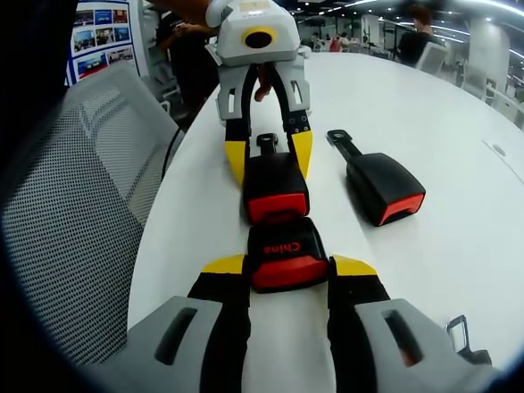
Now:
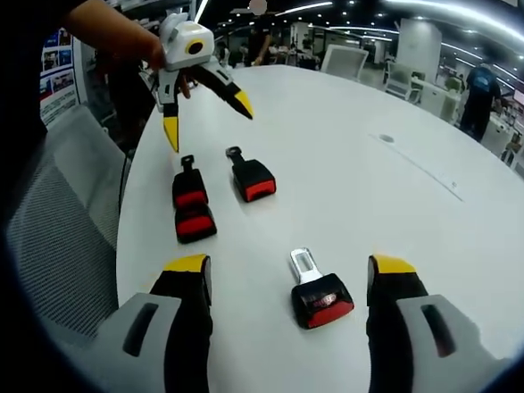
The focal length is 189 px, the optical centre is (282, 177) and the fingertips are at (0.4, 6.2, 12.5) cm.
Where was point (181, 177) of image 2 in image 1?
[256, 161]
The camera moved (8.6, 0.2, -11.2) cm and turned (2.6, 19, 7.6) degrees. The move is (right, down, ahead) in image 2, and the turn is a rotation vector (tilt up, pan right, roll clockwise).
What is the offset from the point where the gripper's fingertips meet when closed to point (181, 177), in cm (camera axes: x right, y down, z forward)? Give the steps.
Match in image 1: (256, 161)
Lens distortion: too large to triangulate
Estimated depth ≈ 27.5 cm
Right of the camera ≈ -16.2 cm
Down from the camera ≈ 0.0 cm
Offset = (right, down, depth) − fingertips = (-16.2, 0.0, 27.5) − (0.4, 6.2, 12.5) = (-16.6, -6.2, 15.0) cm
Between the fingers? no
